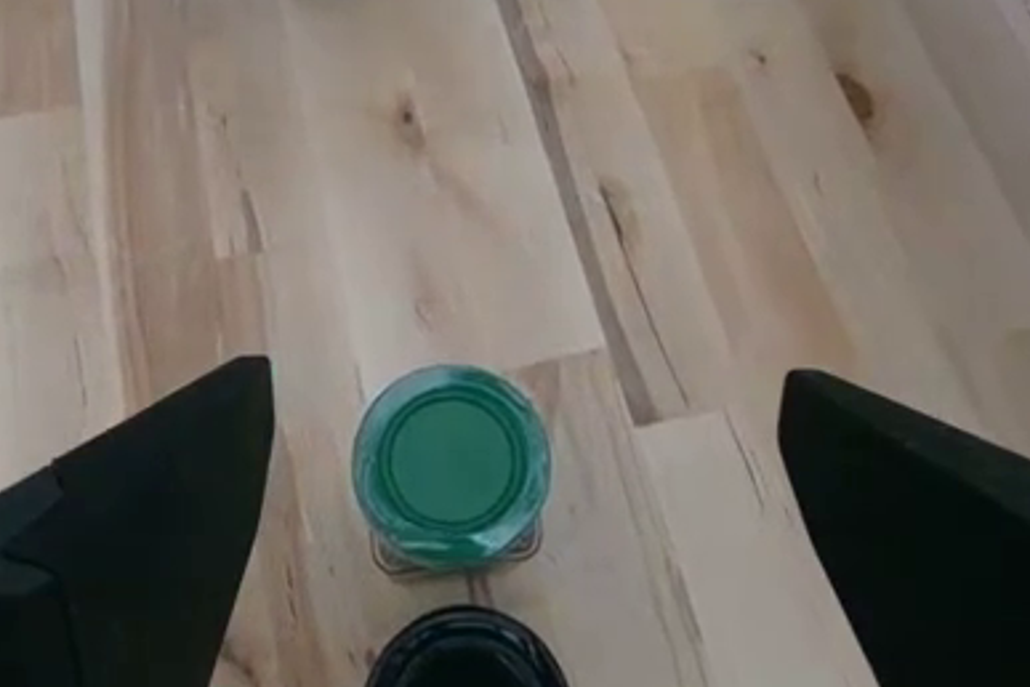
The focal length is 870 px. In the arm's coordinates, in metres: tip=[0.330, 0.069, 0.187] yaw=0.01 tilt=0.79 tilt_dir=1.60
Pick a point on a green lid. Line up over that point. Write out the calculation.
Green lid: pixel (451, 448)
Going straight down, the gripper lands at: (505, 505)
Offset right in the picture ≈ -0.012 m
Offset up in the picture ≈ 0.012 m
Picture right, in the arm's axes = (cos(yaw), sin(yaw)) = (cos(0.01), sin(0.01)) = (1.000, 0.010)
Picture up, in the arm's axes = (-sin(yaw), cos(yaw)) = (-0.010, 1.000)
Move = offset right × picture right + offset up × picture up = -0.012 × (1.000, 0.010) + 0.012 × (-0.010, 1.000) = (-0.012, 0.012) m
New position = tip + move = (0.330, 0.069) + (-0.012, 0.012) = (0.318, 0.081) m
Distance to move = √((-0.012)² + 0.012²) = 0.017 m
Lined up to begin with (within 0.02 m)? 0.017 < 0.02, so yes
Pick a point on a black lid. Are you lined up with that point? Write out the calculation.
Black lid: pixel (467, 669)
Going straight down, the gripper lands at: (505, 505)
Offset right in the picture ≈ -0.008 m
Offset up in the picture ≈ -0.033 m
Picture right, in the arm's axes = (cos(yaw), sin(yaw)) = (cos(0.01), sin(0.01)) = (1.000, 0.010)
Picture up, in the arm's axes = (-sin(yaw), cos(yaw)) = (-0.010, 1.000)
Move = offset right × picture right + offset up × picture up = -0.008 × (1.000, 0.010) + (-0.033) × (-0.010, 1.000) = (-0.008, -0.033) m
New position = tip + move = (0.330, 0.069) + (-0.008, -0.033) = (0.322, 0.036) m
Distance to move = √((-0.008)² + (-0.033)²) = 0.034 m
Lined up (within 0.02 m)? 0.034 ≥ 0.02, so no
